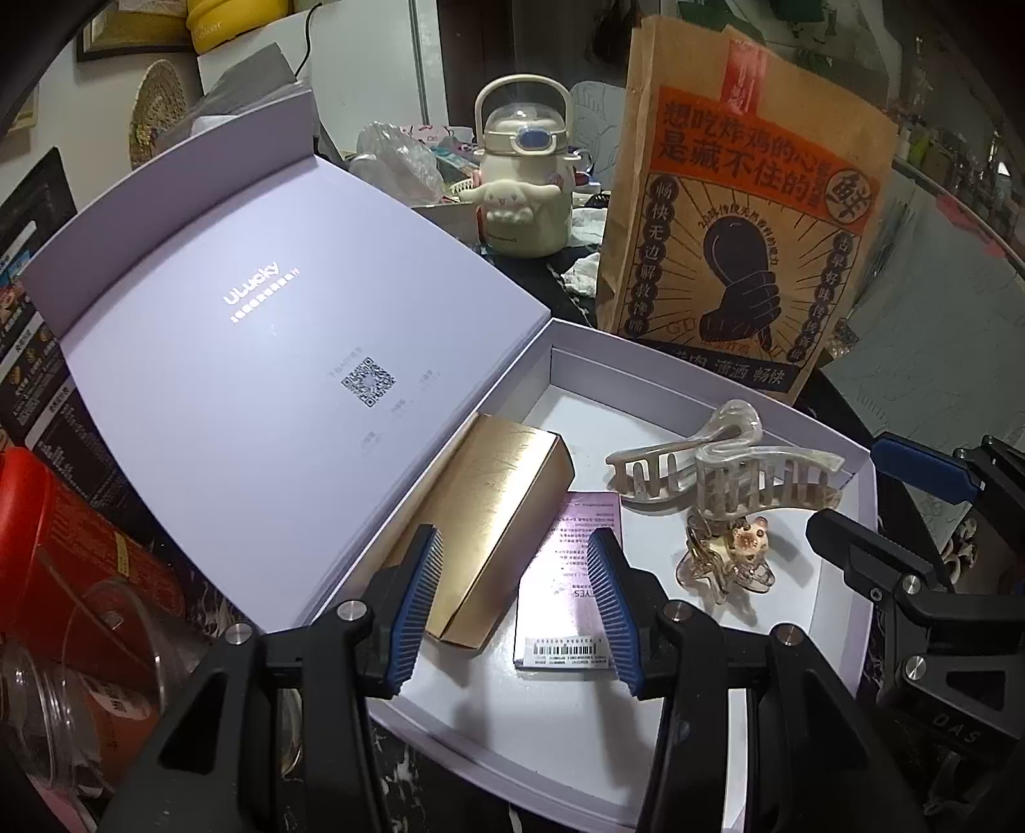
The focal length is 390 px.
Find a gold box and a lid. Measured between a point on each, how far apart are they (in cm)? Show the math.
Gold box: at (496, 519), depth ≈ 15.7 cm
Lid: at (256, 359), depth ≈ 14.9 cm
Offset across the image ≈ 12.9 cm
Depth offset = 15.7 - 14.9 = 0.8 cm
Total distance = √(offset across the image² + depth offset²) = √(12.9² + 0.8²) = 12.9 cm
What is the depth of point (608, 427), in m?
0.24
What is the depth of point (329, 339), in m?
0.17
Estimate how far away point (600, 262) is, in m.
0.26
